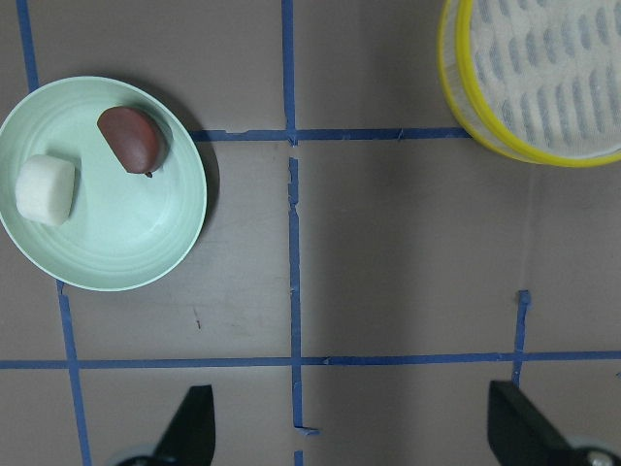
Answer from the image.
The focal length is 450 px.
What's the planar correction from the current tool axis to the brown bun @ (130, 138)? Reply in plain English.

In the gripper's own frame, pointing the fingers straight at the brown bun @ (130, 138) calls for a shift of 174 mm to the left and 114 mm up.

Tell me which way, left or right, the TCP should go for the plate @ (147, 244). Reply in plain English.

To bring the tool in line with the plate, nudge it left.

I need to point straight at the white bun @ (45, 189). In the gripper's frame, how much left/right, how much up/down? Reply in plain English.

Aligning the claw with the white bun @ (45, 189) in the tool frame takes 255 mm to the left and 70 mm up.

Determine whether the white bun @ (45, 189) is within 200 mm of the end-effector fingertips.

No.

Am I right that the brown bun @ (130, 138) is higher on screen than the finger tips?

Yes.

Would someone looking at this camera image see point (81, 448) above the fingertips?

No.

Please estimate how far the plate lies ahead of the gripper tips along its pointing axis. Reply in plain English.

Along the tool axis, the plate sits beyond the tool tip by 292 mm.

